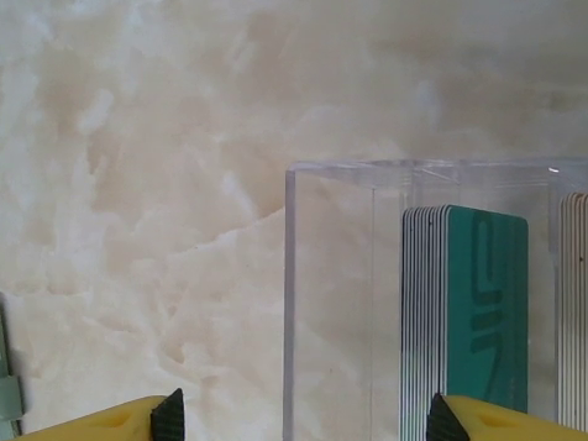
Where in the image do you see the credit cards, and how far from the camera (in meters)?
[468,308], 0.126 meters

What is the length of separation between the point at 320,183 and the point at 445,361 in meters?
0.10

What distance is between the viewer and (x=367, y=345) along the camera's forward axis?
0.18 metres

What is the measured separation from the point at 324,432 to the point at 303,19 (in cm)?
16.8

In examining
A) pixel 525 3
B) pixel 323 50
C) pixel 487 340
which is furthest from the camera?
pixel 323 50

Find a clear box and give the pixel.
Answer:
(326, 294)

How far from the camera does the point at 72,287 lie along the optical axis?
24.0 centimetres

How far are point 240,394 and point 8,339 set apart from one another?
0.453 feet

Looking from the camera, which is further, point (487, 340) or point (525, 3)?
point (525, 3)

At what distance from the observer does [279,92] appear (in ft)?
0.67

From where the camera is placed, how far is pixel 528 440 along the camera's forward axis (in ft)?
0.23

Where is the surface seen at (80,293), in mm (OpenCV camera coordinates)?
(-104, 36, 238)

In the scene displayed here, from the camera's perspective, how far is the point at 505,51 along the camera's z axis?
17.4cm

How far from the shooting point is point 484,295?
132 mm

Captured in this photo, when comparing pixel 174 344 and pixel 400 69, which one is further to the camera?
pixel 174 344

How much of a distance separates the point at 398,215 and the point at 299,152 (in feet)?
0.16

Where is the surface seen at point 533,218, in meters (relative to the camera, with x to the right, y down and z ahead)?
(0.083, -0.001, 0.167)

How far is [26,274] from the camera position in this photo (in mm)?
252

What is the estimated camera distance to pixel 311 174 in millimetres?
198
